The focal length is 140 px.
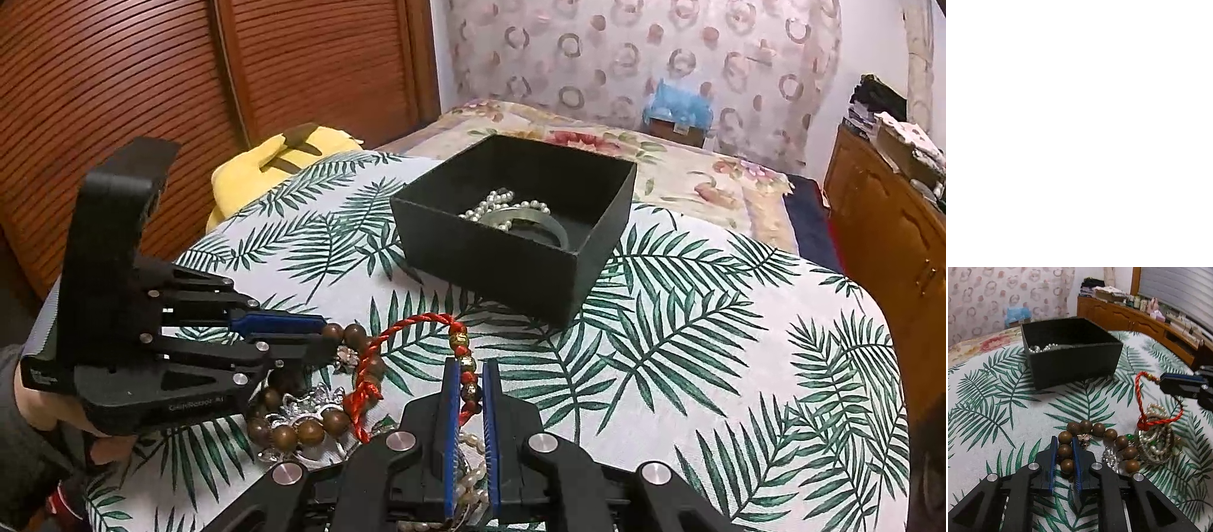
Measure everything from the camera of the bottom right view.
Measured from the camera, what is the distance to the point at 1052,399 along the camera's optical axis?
167mm

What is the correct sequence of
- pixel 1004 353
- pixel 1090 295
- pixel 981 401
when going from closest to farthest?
1. pixel 981 401
2. pixel 1004 353
3. pixel 1090 295

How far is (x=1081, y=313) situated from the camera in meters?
1.884

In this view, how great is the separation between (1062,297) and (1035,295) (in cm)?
42.6

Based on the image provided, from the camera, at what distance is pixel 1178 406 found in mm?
191

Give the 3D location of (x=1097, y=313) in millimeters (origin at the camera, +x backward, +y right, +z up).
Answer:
(-1613, 268, 1202)

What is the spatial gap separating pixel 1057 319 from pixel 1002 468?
0.254 meters

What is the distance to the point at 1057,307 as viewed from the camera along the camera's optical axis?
68.01 inches

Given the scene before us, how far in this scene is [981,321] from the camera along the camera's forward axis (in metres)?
1.255

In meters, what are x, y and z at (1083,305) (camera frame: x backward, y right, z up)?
(-1.763, 0.094, 1.470)

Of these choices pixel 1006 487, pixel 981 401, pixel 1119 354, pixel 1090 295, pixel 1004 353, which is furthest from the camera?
pixel 1090 295

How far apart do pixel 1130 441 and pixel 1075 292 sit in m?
2.373

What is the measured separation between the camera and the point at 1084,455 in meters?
0.092

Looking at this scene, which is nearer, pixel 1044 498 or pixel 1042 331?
pixel 1044 498

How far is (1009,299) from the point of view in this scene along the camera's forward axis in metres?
1.295

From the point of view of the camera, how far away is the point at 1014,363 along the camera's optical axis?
212 mm

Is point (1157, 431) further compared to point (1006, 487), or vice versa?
point (1157, 431)

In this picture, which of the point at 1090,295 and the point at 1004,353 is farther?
the point at 1090,295

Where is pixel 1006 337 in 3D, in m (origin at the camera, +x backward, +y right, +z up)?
(-0.930, -0.606, 0.535)

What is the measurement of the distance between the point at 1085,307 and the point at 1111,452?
2181 millimetres

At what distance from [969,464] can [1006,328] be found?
80.51 inches

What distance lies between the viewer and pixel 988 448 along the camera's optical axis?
11.2cm

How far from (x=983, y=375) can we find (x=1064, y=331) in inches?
6.81
